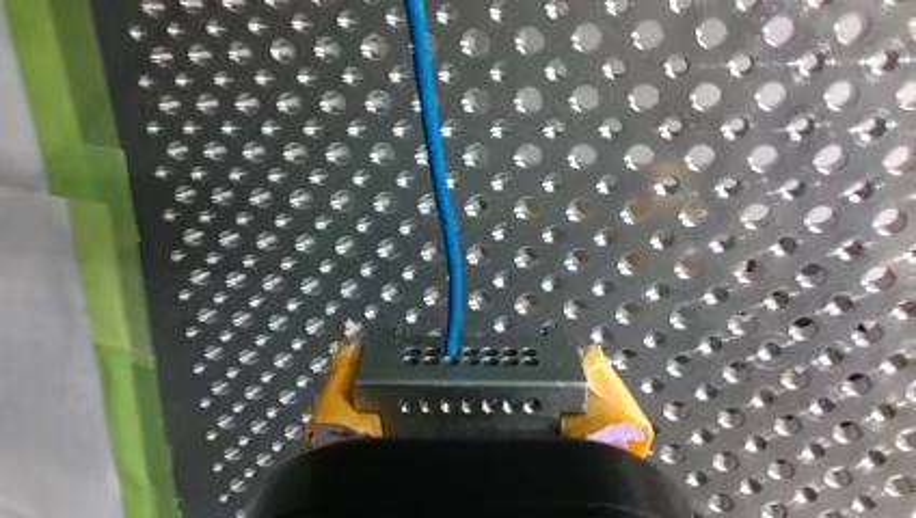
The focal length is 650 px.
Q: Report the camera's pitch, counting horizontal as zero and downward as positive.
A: Roughly 63 deg.
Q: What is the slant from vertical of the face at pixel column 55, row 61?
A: Roughly 89 deg.
